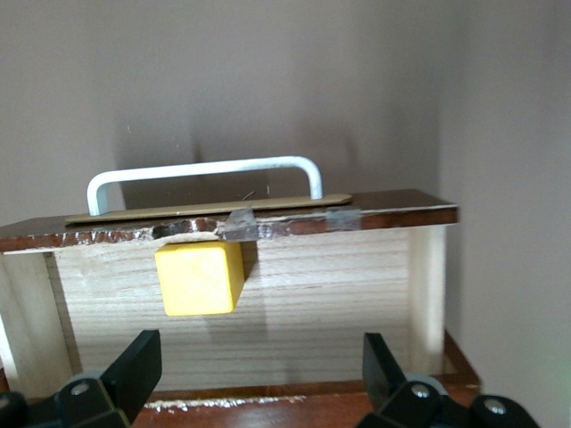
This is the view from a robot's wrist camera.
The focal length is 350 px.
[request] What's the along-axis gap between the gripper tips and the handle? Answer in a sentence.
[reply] For the fingertips to be even with the handle, the arm must advance 90 mm.
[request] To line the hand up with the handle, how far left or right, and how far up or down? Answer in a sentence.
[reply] To aim the arm at the handle, jog it 123 mm to the left and 72 mm up.
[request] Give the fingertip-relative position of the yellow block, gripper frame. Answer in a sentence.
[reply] Relative to the jaws and in their own frame, the yellow block is 47 mm to the left, 12 mm up and 73 mm forward.
